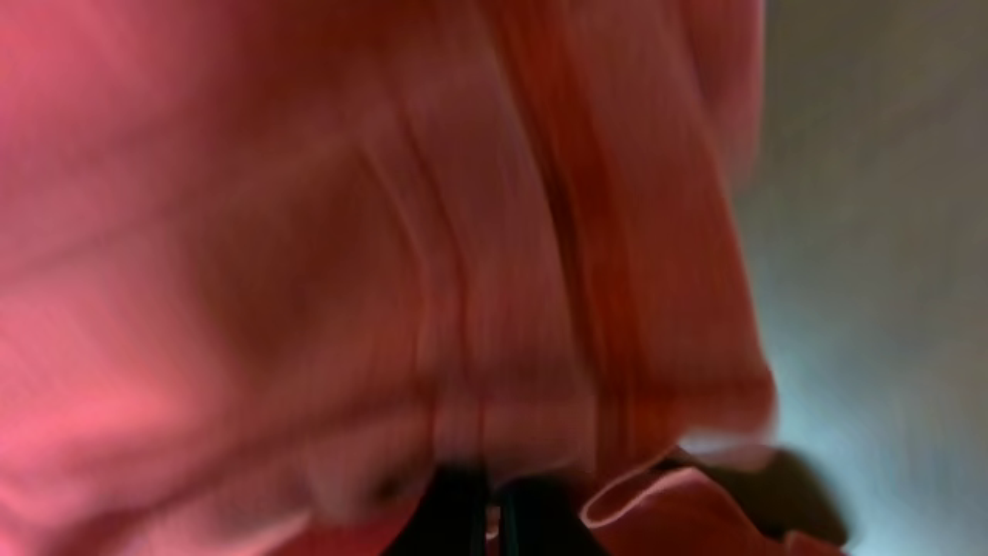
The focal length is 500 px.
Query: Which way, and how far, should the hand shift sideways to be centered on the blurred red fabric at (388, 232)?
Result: Left: 0.6 inches.
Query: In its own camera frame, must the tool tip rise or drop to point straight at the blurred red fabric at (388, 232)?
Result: Up.
